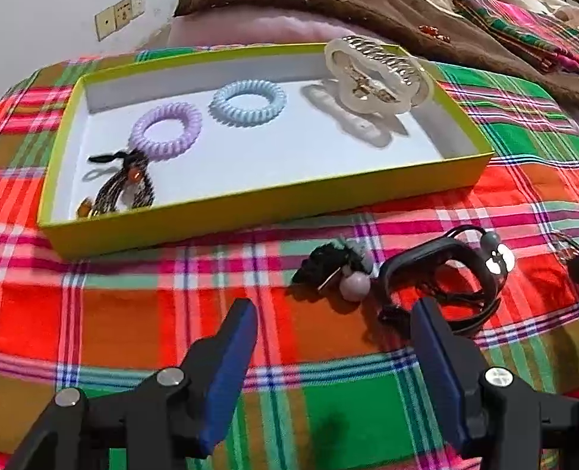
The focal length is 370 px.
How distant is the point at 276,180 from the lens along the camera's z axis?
0.22 meters

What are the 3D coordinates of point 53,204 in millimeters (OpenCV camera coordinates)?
(-134, -15, 175)

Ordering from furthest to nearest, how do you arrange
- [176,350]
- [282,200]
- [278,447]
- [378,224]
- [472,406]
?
[378,224]
[282,200]
[176,350]
[278,447]
[472,406]

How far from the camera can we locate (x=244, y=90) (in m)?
0.27

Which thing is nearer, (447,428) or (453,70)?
(447,428)

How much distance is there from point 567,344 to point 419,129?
193mm

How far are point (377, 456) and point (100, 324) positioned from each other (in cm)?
14.4

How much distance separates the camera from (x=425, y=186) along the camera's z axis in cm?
21.7

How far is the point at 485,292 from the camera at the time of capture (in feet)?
0.56

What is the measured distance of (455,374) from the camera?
7.8 cm

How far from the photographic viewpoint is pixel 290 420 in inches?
5.75

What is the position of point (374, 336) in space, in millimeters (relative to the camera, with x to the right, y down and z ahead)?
(40, 50, 171)

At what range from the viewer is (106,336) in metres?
0.16

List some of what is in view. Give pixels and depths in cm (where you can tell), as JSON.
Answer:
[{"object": "yellow tray", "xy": [279, 198], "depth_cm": 18.6}, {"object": "black band", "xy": [433, 278]}, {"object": "purple coil tie", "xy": [167, 122]}, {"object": "blue coil tie", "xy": [247, 103]}, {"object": "beaded bracelet", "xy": [124, 183]}]

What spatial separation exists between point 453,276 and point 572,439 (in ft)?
0.46

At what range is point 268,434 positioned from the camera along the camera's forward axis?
142 millimetres

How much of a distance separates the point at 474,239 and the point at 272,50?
0.21 meters

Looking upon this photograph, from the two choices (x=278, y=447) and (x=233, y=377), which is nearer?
(x=233, y=377)
